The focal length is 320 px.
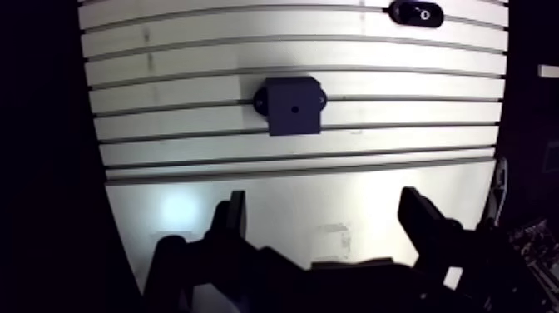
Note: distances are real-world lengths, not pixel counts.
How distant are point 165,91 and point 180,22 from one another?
113 millimetres

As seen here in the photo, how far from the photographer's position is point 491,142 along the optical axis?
0.555 meters

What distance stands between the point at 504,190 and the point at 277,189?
51.6cm

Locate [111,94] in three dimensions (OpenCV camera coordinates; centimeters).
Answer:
(-26.5, -11.1, 48.7)

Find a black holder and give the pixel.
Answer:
[406,12]

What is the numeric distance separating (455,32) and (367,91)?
0.209 metres

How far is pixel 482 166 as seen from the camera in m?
0.562

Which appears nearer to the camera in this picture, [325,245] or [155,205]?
[155,205]

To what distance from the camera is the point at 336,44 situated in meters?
0.477

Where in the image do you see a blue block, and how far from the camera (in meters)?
(292,105), 0.442 meters

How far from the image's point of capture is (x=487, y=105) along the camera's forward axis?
0.524m

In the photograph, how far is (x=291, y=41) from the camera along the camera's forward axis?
1.551 feet

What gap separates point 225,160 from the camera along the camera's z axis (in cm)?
54.7

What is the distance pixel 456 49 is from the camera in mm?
482

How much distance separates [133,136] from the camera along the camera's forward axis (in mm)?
524

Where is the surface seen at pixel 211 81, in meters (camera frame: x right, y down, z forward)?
(-0.088, -0.124, 0.491)

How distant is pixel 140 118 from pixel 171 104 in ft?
0.206

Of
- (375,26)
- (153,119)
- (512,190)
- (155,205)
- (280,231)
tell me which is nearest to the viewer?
(375,26)

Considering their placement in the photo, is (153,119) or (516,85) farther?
(516,85)
